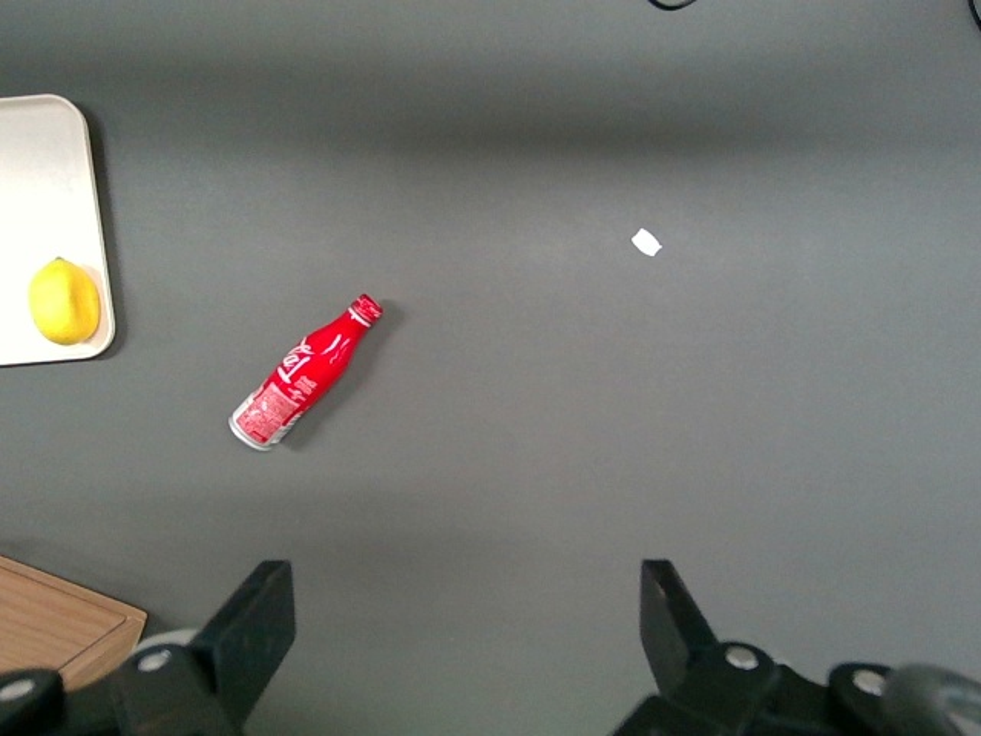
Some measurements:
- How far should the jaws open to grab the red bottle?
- 4.8 centimeters.
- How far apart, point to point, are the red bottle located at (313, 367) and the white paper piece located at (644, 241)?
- 32.8 centimeters.
